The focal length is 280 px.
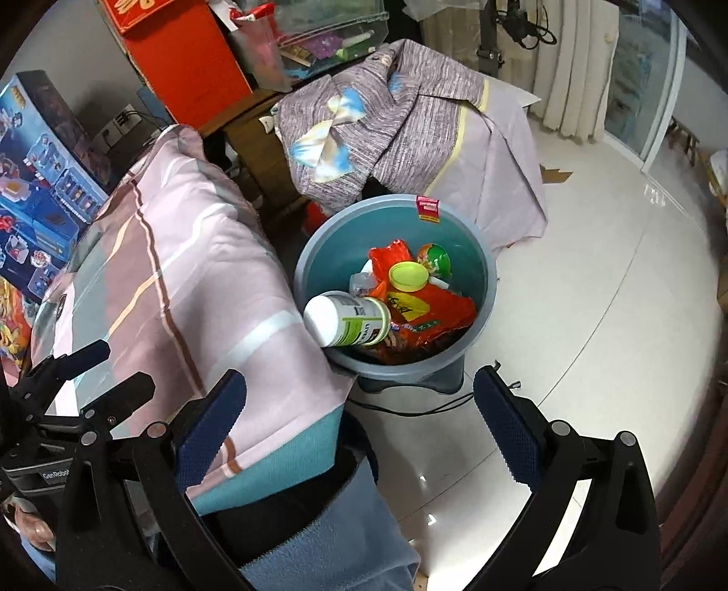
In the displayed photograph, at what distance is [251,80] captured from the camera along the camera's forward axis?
52.8cm

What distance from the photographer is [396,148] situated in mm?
359

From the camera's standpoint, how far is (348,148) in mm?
345

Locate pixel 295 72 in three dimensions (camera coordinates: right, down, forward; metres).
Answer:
(-0.144, -0.490, 0.466)

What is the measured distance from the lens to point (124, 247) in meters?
0.390

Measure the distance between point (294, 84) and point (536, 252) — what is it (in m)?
0.802

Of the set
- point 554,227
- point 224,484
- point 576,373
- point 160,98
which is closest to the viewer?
point 224,484

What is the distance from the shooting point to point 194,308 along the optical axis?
264 millimetres

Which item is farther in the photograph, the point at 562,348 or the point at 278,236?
the point at 278,236

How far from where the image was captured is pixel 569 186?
0.805 meters

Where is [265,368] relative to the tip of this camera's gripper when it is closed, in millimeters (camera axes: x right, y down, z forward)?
(-80, 27, 90)

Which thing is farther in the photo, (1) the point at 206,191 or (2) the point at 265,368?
(1) the point at 206,191

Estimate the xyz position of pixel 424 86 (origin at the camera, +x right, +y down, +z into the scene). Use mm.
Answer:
(108, -344, 364)

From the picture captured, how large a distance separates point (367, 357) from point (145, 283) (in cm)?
33.0

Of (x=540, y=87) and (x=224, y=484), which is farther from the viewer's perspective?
(x=540, y=87)

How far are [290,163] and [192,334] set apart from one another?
12.96 inches

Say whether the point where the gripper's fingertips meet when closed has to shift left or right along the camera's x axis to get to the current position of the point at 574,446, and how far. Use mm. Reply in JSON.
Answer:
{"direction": "right", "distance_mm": 58}

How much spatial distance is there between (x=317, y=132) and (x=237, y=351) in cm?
35.5

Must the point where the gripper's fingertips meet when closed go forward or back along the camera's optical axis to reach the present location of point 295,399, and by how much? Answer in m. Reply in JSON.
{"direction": "forward", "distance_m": 0.073}

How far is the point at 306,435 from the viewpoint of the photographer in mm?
190

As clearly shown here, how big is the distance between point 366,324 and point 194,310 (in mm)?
186

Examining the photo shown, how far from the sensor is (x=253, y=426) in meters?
0.195

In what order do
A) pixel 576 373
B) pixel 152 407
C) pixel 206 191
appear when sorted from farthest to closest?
pixel 576 373 → pixel 206 191 → pixel 152 407

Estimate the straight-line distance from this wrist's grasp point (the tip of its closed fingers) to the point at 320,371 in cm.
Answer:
10.1

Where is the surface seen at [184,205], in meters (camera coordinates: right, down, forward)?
(-0.254, -0.127, 0.335)

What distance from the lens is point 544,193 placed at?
1.633 ft

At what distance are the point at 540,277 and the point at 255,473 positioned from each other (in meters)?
0.823
